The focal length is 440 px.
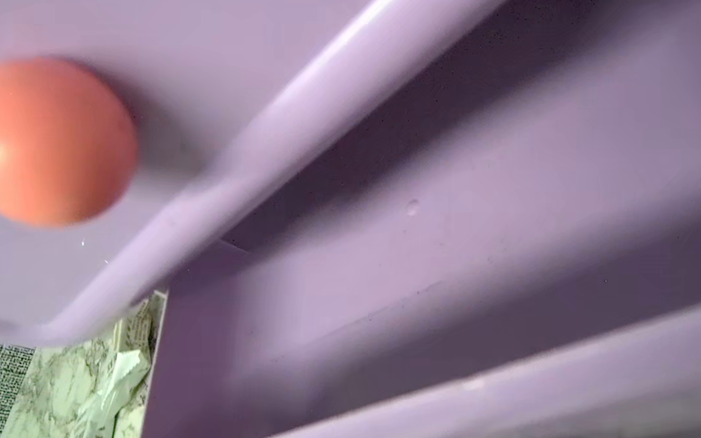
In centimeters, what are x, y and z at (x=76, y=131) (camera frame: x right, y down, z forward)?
(-3.7, -1.1, 6.2)

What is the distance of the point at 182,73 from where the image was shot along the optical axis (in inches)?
2.75

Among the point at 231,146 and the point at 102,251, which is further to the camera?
the point at 102,251

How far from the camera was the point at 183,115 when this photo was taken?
7.5 centimetres

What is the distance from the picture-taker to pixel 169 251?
0.334 feet

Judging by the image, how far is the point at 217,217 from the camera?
3.70 inches

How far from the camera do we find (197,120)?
7.6cm

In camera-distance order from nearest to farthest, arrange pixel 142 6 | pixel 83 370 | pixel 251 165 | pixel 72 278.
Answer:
pixel 142 6, pixel 251 165, pixel 72 278, pixel 83 370

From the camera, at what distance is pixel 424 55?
0.227ft

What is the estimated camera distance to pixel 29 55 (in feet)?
0.22

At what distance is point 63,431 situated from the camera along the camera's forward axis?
382mm

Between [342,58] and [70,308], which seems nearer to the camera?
[342,58]

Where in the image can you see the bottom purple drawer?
(507, 257)

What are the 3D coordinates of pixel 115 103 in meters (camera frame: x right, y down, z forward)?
(-0.034, -0.015, 0.067)

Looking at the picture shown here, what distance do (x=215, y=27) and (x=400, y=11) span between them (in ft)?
0.09

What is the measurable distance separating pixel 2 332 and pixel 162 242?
2.64 inches

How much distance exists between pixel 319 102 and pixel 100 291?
0.08 metres
